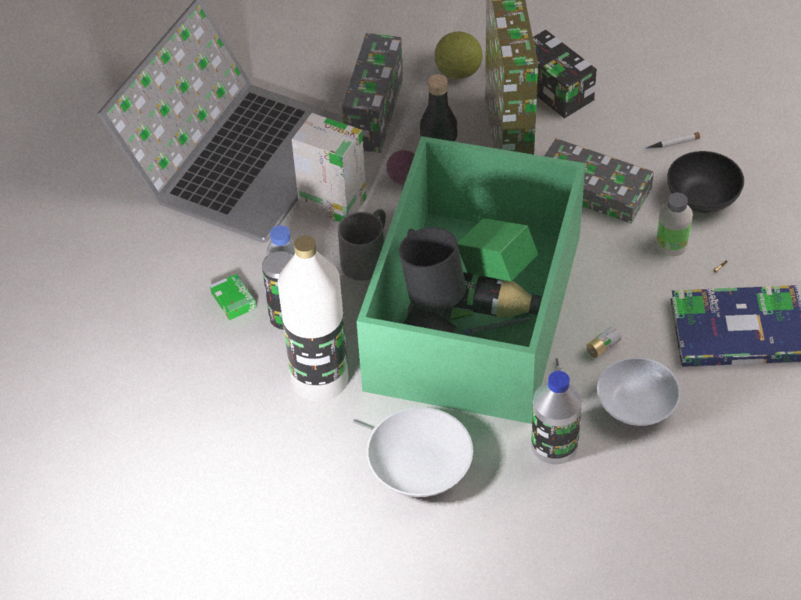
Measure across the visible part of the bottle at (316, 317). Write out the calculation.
Actual size ~ 8.6 cm
Edges: (283, 322), (343, 314)
Size in pixels = sqrt((343 - 283)**2 + (322 - 314)**2) = 61 px
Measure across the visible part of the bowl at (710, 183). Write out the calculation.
Actual size ~ 11.7 cm
Edges: (679, 157), (733, 203)
Size in pixels = sqrt((733 - 679)**2 + (203 - 157)**2) = 71 px
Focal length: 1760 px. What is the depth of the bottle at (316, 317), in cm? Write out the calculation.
Depth = focal length * actual size / size in pixels = 1760 * 8.6 / 61 = 248.1 cm
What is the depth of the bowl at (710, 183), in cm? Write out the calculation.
Depth = focal length * actual size / size in pixels = 1760 * 11.7 / 71 = 290.0 cm
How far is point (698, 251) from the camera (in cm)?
281.0
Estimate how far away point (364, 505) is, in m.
2.526
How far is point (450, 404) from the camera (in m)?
2.621
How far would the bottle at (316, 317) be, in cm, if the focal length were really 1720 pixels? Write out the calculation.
Depth = focal length * actual size / size in pixels = 1720 * 8.6 / 61 = 242.5 cm
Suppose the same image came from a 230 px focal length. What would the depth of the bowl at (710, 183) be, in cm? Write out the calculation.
Depth = focal length * actual size / size in pixels = 230 * 11.7 / 71 = 37.9 cm
